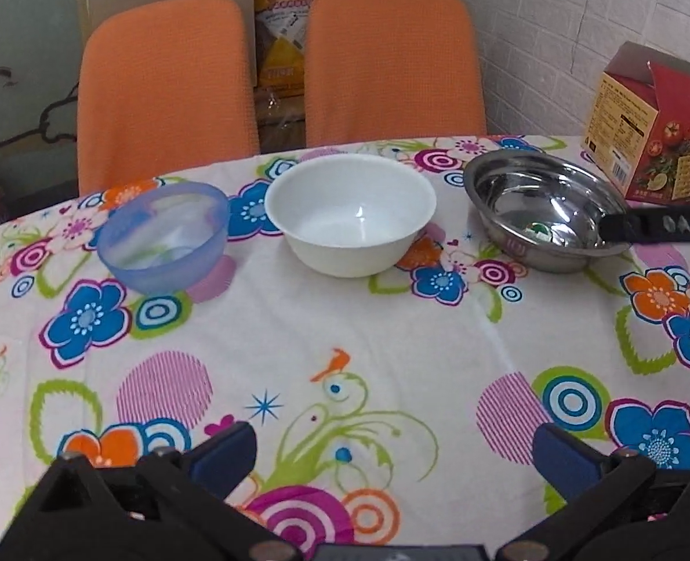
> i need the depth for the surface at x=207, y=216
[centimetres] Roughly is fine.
I'd say 33 centimetres.
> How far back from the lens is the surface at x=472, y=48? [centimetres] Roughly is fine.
I'd estimate 80 centimetres.
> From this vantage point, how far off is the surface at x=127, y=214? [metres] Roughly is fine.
The surface at x=127, y=214 sits about 0.30 metres away.
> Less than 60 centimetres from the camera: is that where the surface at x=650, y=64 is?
yes
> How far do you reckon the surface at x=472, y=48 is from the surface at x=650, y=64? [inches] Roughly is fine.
About 22 inches apart.
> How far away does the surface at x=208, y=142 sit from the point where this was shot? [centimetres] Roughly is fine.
Around 76 centimetres.
